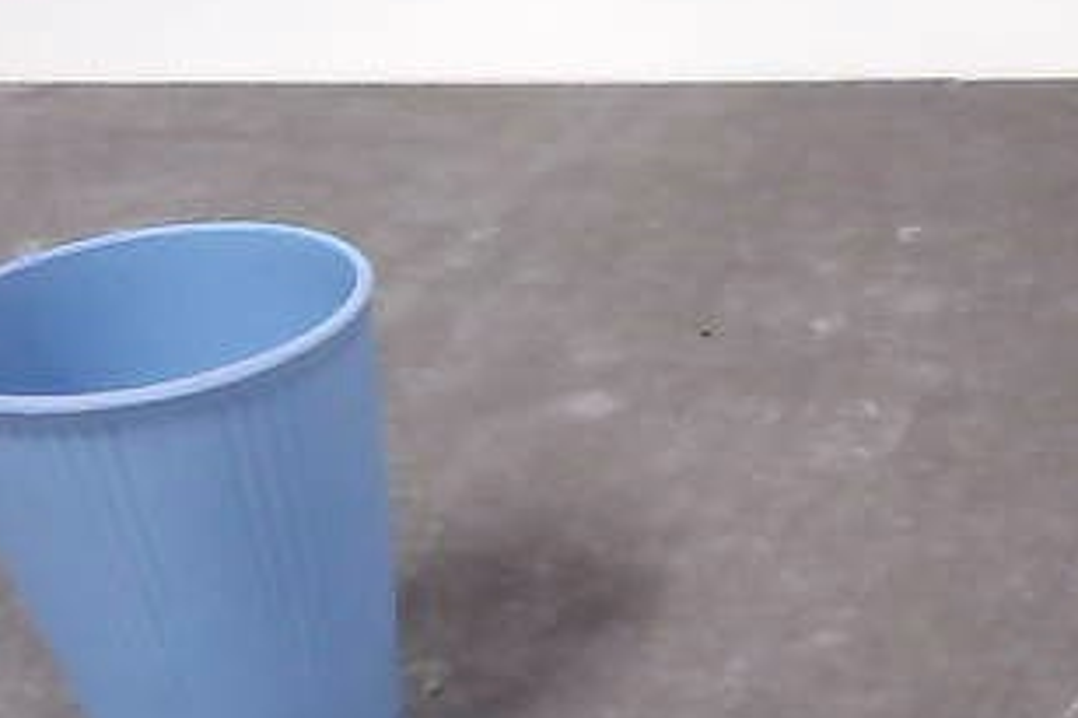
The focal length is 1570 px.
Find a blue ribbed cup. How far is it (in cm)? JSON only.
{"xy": [152, 404], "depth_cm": 25.8}
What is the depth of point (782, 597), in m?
0.387
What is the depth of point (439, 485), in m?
0.447
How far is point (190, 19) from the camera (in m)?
0.795
